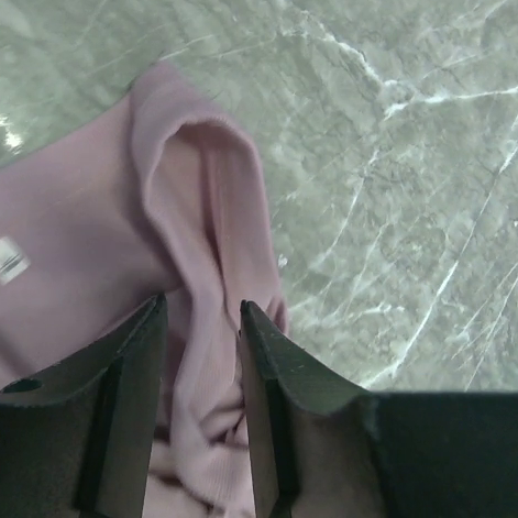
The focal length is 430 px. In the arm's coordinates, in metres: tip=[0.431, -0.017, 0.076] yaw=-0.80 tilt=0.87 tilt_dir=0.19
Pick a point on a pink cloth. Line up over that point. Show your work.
Pink cloth: at (195, 229)
Going straight down, the gripper lands at: (143, 277)
Error right in the picture ~ 0.022 m
Error up in the picture ~ 0.021 m
Picture right, in the arm's axes = (cos(yaw), sin(yaw)) = (cos(-0.80), sin(-0.80)) = (0.697, -0.717)
Picture up, in the arm's axes = (-sin(yaw), cos(yaw)) = (0.717, 0.697)
Move = error right * picture right + error up * picture up = 0.022 * (0.697, -0.717) + 0.021 * (0.717, 0.697) = (0.030, -0.001) m
New position = tip + move = (0.431, -0.017) + (0.030, -0.001) = (0.461, -0.018) m
Distance to move = sqrt(0.030**2 + (-0.001)**2) = 0.030 m
Lined up to begin with (within 0.02 m)? 0.030 >= 0.02, so no
